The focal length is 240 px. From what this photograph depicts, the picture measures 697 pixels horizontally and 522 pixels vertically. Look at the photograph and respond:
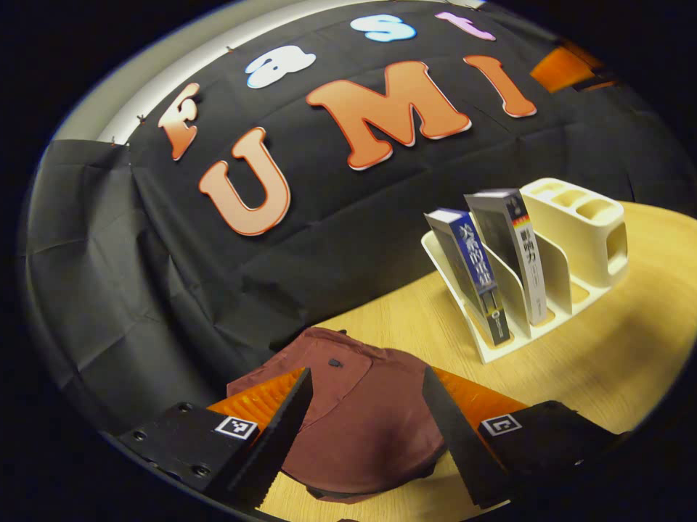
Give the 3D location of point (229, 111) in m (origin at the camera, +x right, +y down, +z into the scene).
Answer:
(-0.389, -0.546, 0.523)

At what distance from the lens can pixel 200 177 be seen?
618 mm

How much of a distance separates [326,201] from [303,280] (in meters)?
0.296

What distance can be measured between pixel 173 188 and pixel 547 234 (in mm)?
1099

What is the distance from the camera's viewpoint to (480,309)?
310 mm

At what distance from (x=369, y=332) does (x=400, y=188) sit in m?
0.447

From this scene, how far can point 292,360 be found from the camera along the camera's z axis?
440mm

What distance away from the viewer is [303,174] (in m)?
0.582

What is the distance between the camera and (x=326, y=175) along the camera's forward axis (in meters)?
0.579

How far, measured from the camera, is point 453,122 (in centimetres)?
48.3

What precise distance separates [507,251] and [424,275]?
1.341 feet

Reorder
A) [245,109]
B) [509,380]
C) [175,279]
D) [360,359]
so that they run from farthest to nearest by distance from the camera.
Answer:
[175,279] → [245,109] → [360,359] → [509,380]

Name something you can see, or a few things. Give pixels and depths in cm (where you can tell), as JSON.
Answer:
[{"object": "light wooden tabletop", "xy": [625, 362]}, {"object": "blue-spined book", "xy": [472, 275], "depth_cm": 28.5}, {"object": "white-spined book", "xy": [515, 246], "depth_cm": 27.3}]

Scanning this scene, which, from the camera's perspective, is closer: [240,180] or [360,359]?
[360,359]

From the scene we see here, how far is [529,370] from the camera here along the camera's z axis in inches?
8.66

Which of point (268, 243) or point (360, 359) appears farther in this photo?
point (268, 243)

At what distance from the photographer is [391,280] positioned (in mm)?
726

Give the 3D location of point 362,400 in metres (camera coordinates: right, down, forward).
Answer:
(0.017, 0.223, 0.272)
